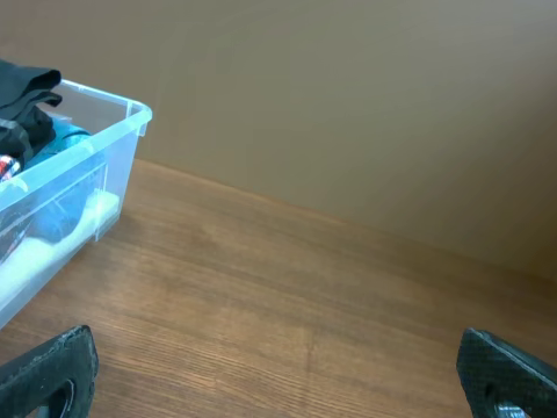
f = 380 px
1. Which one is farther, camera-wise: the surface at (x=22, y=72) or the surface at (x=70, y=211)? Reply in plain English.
Probably the surface at (x=22, y=72).
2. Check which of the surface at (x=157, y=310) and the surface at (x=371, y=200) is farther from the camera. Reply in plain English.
The surface at (x=371, y=200) lies farther out.
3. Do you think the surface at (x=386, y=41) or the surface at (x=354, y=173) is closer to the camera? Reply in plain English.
The closer one is the surface at (x=386, y=41).
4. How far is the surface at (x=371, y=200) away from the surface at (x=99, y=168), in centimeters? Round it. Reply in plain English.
They're about 43 centimeters apart.
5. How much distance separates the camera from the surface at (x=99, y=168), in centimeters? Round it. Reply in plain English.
The surface at (x=99, y=168) sits about 35 centimeters away.
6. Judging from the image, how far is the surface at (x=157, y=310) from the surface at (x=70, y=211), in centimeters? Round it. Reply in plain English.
Just about 12 centimeters.
